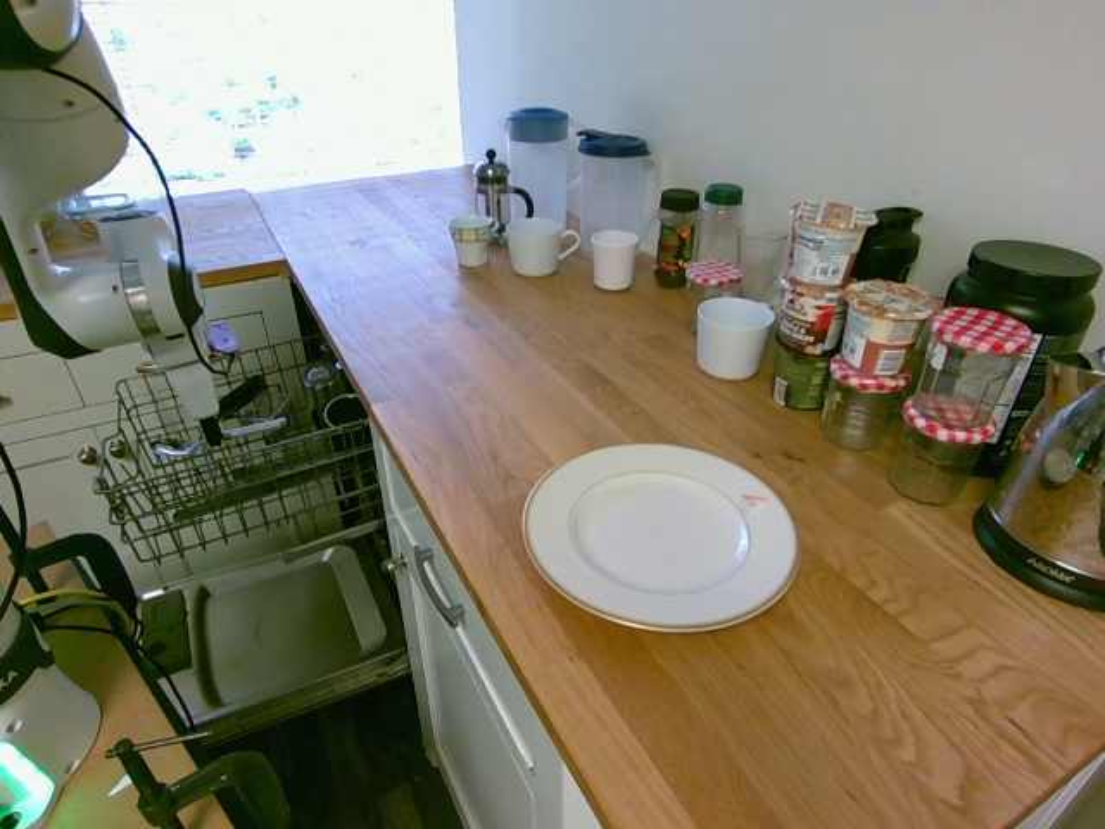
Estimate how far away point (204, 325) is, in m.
0.902
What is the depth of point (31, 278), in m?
0.702
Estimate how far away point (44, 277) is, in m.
0.716
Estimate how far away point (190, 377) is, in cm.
86.9
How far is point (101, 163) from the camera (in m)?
0.627
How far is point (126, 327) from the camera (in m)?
0.765
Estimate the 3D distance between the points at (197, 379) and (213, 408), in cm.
4.6
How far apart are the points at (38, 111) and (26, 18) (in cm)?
14.3
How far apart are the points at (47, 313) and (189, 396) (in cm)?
18.4
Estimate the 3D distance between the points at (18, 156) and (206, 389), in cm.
35.1
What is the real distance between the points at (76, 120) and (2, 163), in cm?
8.3
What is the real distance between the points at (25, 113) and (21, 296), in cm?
23.4
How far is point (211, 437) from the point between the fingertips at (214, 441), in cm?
1.8
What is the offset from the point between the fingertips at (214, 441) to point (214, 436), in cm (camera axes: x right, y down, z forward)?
0.8, -0.8, -1.5
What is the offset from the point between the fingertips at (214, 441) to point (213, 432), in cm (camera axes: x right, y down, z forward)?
0.8, -1.4, -2.1
